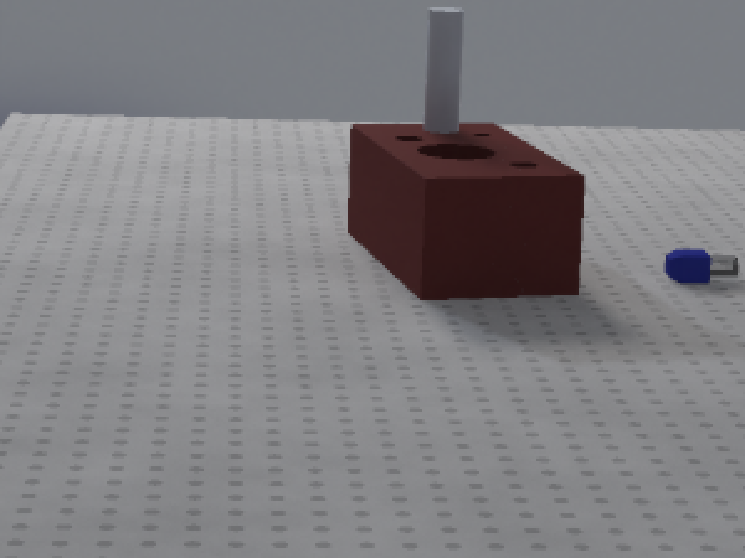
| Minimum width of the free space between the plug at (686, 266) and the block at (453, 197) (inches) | 2.2 inches |
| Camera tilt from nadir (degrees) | 76 deg |
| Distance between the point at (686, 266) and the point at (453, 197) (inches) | 5.4 inches |
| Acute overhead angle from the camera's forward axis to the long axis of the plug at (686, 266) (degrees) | 85 deg |
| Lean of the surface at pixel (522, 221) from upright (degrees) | 0 deg |
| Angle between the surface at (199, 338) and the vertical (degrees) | 90 deg |
